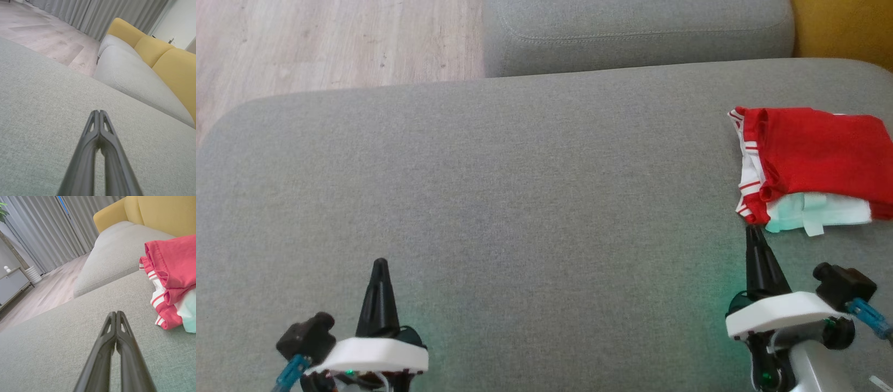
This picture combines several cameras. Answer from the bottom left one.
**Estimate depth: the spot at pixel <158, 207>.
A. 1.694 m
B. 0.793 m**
B

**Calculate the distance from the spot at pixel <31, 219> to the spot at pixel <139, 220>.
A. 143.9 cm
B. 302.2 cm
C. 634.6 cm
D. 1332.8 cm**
B

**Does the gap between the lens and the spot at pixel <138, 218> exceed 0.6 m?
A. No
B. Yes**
B

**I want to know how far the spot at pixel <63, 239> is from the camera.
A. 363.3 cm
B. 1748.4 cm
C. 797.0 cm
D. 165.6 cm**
A

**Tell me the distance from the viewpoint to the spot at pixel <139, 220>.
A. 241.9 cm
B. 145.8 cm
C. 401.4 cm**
B

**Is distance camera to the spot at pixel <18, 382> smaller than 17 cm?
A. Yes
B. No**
B

